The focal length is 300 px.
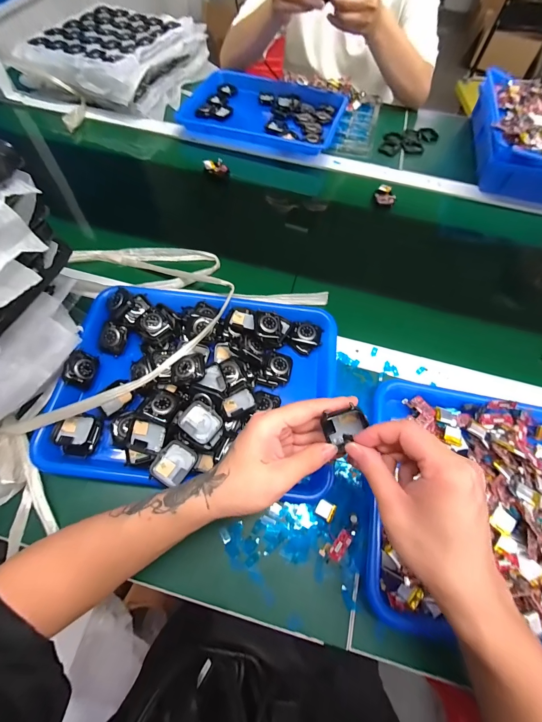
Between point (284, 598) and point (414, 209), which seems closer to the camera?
point (284, 598)

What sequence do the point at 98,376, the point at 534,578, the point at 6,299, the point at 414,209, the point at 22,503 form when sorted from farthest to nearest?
the point at 414,209 → the point at 98,376 → the point at 22,503 → the point at 534,578 → the point at 6,299

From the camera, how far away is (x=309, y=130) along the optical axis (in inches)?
24.47

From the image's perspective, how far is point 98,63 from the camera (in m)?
0.603

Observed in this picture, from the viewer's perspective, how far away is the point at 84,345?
38.7 centimetres

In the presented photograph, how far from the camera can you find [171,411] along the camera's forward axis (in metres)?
0.351

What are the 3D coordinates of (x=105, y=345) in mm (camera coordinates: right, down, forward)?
(-216, -21, 392)

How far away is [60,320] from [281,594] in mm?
382

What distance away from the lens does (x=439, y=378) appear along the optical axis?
1.366 feet

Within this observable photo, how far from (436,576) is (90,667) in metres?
0.872

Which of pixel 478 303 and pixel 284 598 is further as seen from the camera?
pixel 478 303

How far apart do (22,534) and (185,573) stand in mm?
179

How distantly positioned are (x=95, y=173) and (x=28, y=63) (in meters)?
0.498

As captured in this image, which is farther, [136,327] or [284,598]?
[136,327]

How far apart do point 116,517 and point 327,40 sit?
3.588 ft

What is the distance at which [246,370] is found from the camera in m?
0.381

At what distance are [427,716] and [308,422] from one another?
1.134 meters

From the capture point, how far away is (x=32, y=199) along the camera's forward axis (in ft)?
0.938

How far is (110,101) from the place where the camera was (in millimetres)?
636

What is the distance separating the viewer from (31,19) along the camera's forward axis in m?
1.181

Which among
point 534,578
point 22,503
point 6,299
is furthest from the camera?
point 22,503

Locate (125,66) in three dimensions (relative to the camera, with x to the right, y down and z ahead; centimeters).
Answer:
(-28.9, -58.4, 59.8)

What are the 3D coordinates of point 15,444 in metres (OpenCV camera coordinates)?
(-0.281, 0.092, 0.331)
